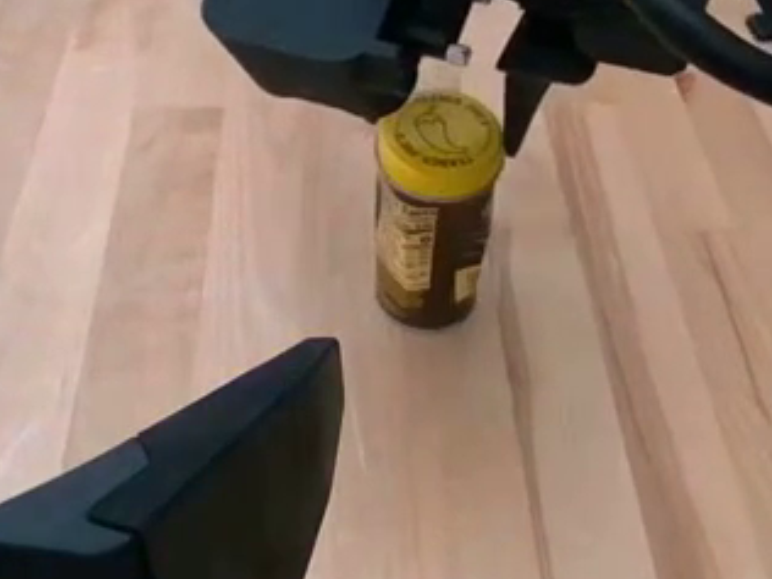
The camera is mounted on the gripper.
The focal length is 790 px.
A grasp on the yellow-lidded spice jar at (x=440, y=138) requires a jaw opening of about 1.8 in.
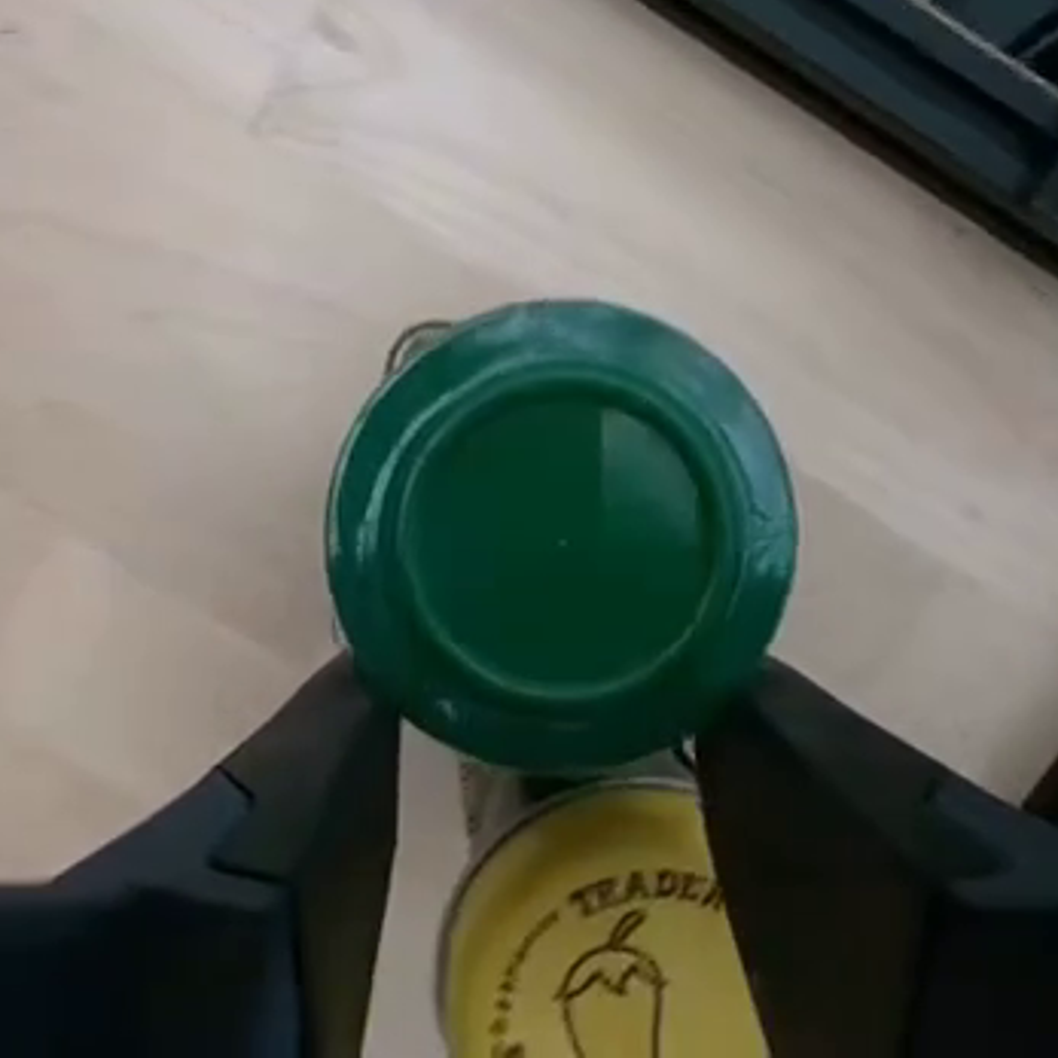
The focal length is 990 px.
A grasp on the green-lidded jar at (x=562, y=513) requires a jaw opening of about 1.7 in.
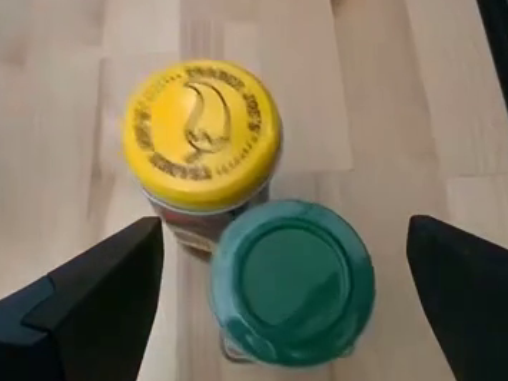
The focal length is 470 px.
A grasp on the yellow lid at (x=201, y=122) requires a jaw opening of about 1.8 in.
